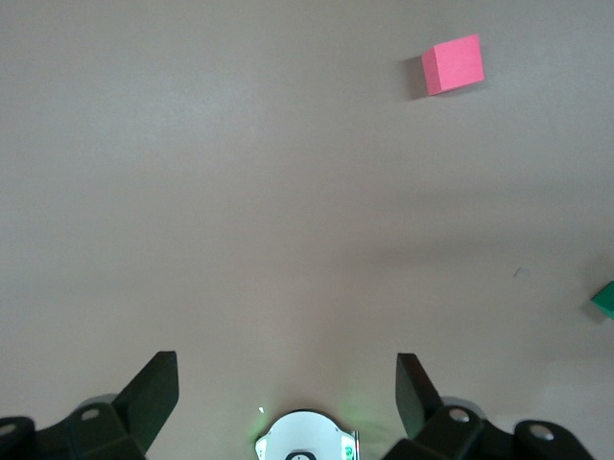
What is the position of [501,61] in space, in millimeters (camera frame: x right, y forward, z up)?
(285, 549, 257)

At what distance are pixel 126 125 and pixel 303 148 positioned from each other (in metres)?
0.281

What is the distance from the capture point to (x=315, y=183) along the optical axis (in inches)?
23.54

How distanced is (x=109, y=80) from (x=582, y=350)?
0.918 metres

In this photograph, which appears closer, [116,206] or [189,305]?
[116,206]

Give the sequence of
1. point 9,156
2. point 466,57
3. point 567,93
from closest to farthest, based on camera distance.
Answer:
point 466,57 → point 567,93 → point 9,156

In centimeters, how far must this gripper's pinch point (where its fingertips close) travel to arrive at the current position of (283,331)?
51.2

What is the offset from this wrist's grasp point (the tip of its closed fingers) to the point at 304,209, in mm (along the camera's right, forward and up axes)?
(1, 444, 103)

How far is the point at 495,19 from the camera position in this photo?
53.5 centimetres

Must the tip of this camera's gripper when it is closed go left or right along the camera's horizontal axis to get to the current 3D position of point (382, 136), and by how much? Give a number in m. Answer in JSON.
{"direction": "right", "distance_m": 0.123}

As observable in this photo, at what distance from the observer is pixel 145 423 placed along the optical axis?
123 millimetres

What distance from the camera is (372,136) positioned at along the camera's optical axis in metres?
0.579

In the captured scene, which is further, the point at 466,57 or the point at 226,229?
the point at 226,229

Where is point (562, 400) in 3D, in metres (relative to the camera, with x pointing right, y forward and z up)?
(0.472, 0.689, -0.311)

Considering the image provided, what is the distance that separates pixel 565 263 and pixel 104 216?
2.558 feet

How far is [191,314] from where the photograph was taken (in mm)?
658

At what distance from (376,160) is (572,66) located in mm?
317

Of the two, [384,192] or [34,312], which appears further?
[34,312]

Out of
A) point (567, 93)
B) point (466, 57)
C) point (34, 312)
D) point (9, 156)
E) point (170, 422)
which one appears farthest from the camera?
point (170, 422)

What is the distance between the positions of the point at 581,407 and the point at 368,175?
0.599 meters

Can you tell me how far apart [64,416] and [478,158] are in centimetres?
88.9

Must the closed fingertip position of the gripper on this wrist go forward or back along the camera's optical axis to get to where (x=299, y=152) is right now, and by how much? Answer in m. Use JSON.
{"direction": "forward", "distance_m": 0.423}

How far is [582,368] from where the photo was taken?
0.672 metres

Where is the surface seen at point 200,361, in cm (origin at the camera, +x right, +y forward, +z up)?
(-20.2, 68.1, -23.5)

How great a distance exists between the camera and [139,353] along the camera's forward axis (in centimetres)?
67.8

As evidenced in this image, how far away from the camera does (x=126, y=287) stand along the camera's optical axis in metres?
0.646

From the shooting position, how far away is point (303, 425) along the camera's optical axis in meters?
0.670
